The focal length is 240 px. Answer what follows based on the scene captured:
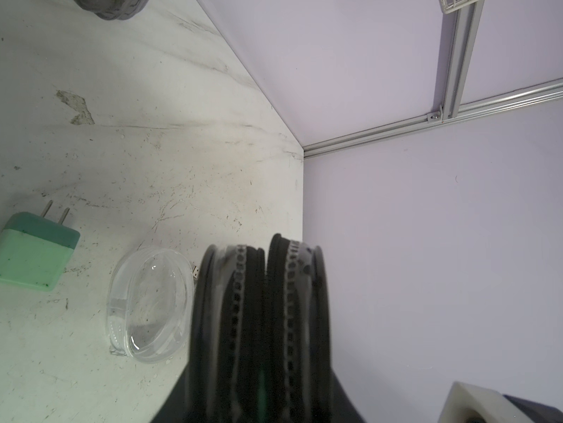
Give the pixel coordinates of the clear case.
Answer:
(148, 304)

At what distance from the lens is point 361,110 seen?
66.9cm

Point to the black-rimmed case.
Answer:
[257, 330]

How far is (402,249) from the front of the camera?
64.3cm

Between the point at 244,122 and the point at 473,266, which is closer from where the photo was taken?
the point at 244,122

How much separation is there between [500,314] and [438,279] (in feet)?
0.375

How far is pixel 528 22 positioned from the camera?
457 millimetres

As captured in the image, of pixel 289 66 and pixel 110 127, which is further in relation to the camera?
pixel 289 66

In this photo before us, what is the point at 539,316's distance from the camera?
516mm

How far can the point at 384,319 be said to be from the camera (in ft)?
2.047

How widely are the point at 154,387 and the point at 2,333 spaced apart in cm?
15.4

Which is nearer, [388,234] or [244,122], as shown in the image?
[244,122]

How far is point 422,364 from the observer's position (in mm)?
573

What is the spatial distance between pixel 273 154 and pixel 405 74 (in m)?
0.338

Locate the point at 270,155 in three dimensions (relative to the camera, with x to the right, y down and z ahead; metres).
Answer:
(-0.030, -0.125, 0.563)

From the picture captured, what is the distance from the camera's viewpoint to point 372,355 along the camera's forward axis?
616 mm

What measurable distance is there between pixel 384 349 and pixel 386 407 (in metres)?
0.115

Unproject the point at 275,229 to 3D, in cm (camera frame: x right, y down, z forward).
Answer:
(-1.7, 3.8, 55.5)

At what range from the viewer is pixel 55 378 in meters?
0.178
